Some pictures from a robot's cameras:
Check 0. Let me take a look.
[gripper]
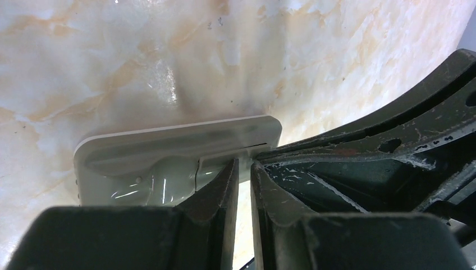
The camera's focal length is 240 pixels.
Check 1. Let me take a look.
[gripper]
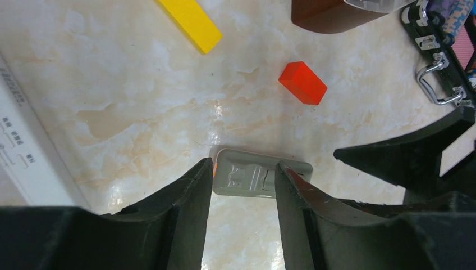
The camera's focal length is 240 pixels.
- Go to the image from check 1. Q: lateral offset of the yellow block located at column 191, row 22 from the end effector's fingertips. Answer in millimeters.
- 45 mm to the left
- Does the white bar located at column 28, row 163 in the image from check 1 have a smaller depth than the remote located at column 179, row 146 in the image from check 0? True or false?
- False
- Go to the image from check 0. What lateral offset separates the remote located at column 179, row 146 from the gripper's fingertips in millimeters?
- 33 mm to the left
